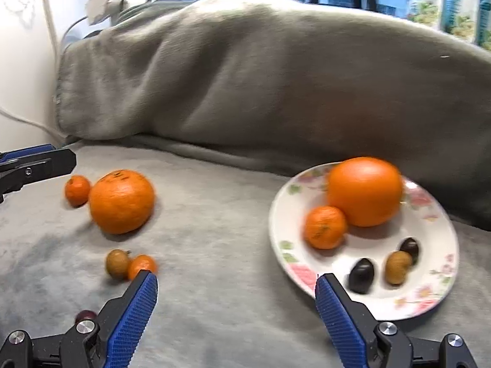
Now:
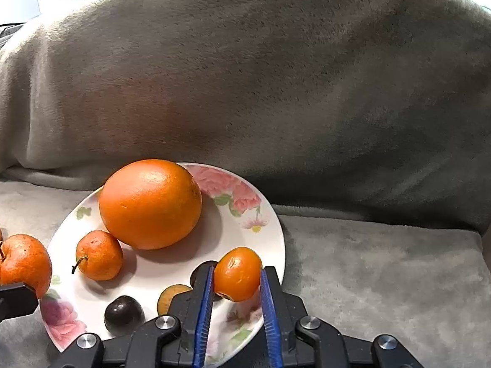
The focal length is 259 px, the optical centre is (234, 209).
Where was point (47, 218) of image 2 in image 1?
[221, 190]
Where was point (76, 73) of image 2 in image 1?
[313, 69]
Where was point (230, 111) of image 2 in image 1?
[423, 137]
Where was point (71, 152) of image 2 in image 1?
[261, 133]
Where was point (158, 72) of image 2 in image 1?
[388, 96]
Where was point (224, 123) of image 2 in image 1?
[416, 144]
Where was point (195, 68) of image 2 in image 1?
[413, 102]
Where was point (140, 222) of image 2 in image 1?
[377, 202]
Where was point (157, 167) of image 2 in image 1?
[386, 165]
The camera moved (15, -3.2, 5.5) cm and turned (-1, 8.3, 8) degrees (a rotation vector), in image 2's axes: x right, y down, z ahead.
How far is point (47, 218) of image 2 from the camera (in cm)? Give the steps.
Match in image 1: (221, 190)
Lens distortion: too large to triangulate
Depth: about 23.5 cm
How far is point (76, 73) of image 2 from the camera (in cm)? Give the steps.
Match in image 1: (313, 69)
Lens distortion: too large to triangulate
Depth: about 15.7 cm
